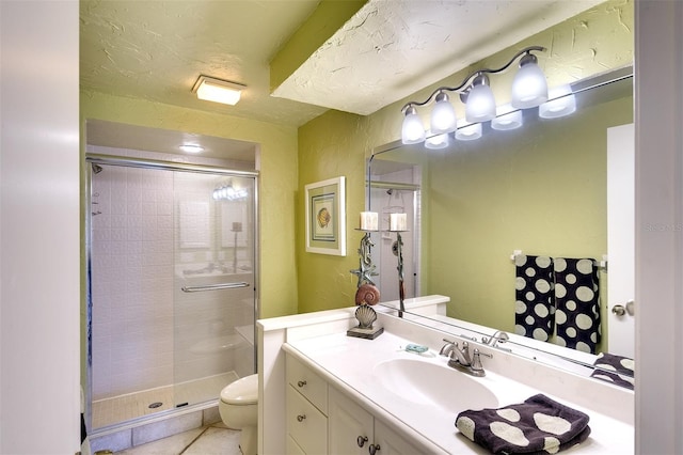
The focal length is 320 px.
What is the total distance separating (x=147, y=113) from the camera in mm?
2207

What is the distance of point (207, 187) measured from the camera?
276 cm

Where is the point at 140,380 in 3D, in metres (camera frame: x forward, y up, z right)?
(2.80, -1.33, -1.74)

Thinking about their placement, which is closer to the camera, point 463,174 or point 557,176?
point 557,176

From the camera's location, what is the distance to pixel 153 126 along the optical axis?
7.32 feet

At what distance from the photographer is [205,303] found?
9.37ft

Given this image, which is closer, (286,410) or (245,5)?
(245,5)

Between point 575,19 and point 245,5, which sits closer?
point 575,19

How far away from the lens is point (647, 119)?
1.09 feet

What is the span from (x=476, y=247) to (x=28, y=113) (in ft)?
4.53

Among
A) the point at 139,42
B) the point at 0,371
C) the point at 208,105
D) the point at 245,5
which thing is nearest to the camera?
the point at 0,371

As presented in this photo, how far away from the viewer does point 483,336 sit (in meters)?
1.30

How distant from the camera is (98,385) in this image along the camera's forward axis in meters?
2.66

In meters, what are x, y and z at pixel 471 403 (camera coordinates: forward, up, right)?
(1.14, -0.62, 0.46)

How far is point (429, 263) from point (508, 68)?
2.88 ft

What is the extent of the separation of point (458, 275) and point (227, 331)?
223cm

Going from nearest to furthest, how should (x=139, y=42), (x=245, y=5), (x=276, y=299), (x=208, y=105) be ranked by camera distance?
1. (x=245, y=5)
2. (x=139, y=42)
3. (x=208, y=105)
4. (x=276, y=299)

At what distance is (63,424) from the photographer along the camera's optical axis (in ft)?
1.47

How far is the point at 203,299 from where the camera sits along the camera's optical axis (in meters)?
2.85

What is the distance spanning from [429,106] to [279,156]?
148cm

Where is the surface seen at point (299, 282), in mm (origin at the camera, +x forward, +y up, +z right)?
(2740, -466, -357)

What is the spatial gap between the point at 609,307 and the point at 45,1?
1.40m

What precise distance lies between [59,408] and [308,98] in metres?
1.59
